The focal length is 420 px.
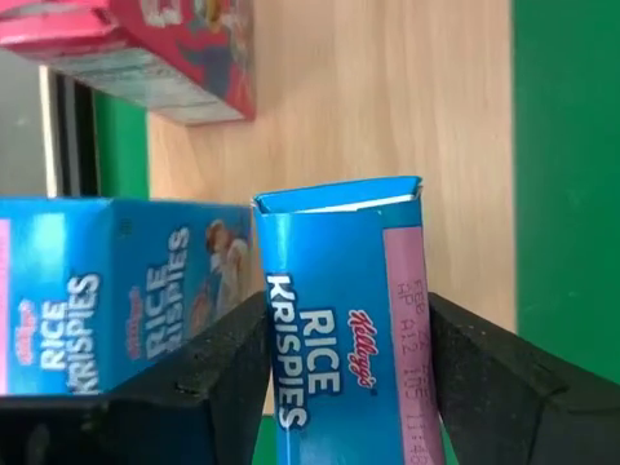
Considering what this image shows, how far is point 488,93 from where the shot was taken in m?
0.21

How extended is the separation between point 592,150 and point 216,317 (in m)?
0.23

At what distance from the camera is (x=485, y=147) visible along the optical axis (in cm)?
20.9

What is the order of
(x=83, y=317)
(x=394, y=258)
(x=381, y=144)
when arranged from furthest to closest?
(x=381, y=144), (x=83, y=317), (x=394, y=258)

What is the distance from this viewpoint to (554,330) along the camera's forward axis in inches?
9.74

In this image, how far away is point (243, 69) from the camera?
208 millimetres

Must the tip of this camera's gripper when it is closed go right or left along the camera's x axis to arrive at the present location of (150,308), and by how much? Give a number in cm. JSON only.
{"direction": "left", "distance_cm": 6.1}

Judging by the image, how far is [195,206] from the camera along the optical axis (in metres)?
0.16

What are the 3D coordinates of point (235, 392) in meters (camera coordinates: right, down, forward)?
(-0.013, 0.027, 0.071)

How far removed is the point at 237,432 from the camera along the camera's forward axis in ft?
0.24

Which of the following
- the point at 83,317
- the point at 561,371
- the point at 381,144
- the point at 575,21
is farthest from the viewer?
the point at 575,21

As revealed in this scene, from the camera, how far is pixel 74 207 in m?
0.11

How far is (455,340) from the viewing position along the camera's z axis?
0.08 meters

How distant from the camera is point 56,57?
12.5cm

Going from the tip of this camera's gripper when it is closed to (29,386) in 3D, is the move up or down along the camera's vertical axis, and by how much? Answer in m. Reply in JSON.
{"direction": "down", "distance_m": 0.022}

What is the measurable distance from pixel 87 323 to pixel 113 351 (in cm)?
1.1

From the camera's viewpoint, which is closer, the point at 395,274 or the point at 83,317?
the point at 395,274

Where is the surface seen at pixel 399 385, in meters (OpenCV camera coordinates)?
(0.019, 0.032, 0.088)

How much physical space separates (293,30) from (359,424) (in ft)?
0.66

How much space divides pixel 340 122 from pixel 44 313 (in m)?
0.16

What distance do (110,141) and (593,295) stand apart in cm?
32.5

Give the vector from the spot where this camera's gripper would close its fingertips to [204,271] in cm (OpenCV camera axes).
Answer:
(-5.3, -0.4, 6.2)

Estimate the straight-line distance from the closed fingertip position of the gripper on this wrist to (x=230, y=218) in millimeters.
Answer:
103

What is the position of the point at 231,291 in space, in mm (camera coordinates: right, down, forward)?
(-38, 28, 203)

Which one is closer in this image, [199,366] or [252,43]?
[199,366]

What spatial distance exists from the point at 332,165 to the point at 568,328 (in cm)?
17.1

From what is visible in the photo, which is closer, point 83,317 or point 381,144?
point 83,317
